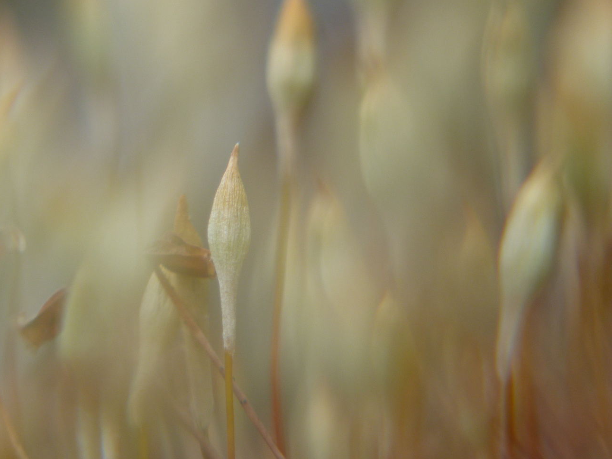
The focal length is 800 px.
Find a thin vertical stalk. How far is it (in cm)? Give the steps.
Location: (281, 261)
Edge pixels: (278, 447), (286, 114)
Span in pixels = √((286 - 278)² + (447 - 114)²) = 333 px
Physical span ≈ 1.2 cm
Distance from the camera = focal length · physical span / span in pixels = 800 · 1.2 / 333 = 2.9 cm
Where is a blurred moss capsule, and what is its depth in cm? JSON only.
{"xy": [199, 315], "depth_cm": 2.6}
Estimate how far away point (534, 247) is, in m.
0.026
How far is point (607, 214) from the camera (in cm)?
2.9
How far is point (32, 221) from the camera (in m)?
0.038
